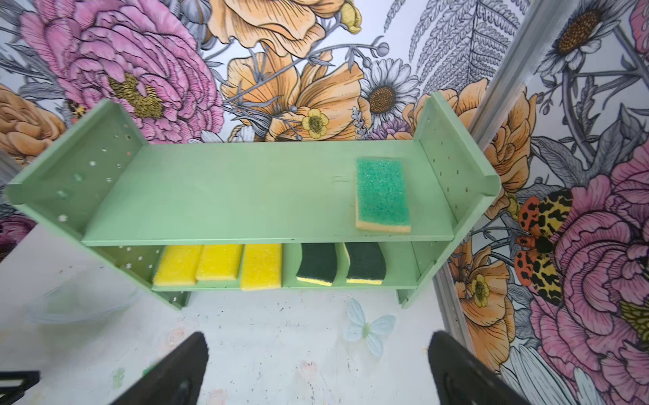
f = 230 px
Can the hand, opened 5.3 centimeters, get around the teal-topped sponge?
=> no
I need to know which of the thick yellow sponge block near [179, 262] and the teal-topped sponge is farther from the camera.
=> the thick yellow sponge block
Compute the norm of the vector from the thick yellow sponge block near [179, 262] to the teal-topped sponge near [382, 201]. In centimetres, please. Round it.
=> 37 centimeters
